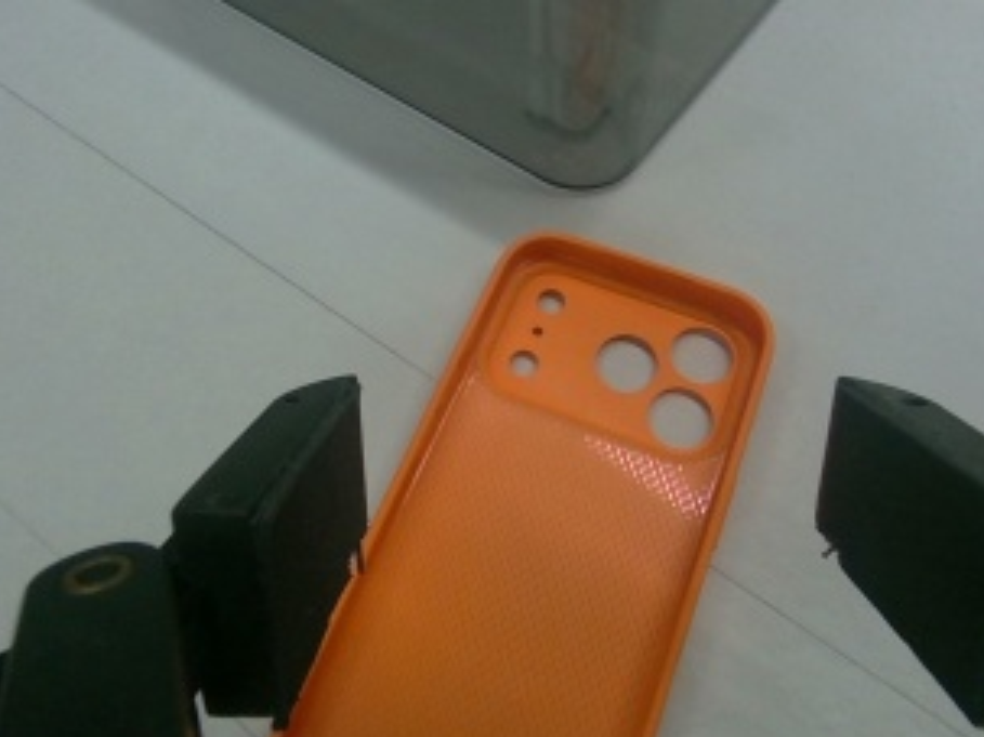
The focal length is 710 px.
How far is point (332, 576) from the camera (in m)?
0.09
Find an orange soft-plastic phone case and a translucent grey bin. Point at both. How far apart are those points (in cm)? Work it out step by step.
Orange soft-plastic phone case: at (492, 670), depth ≈ 16.2 cm
Translucent grey bin: at (560, 79), depth ≈ 17.8 cm
Offset in the image plane ≈ 14.4 cm
Depth offset = 17.8 - 16.2 = 1.6 cm
Total distance = √(offset in the image plane² + depth offset²) = √(14.4² + 1.6²) = 14.5 cm
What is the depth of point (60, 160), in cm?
22.8
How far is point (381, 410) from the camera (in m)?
0.19
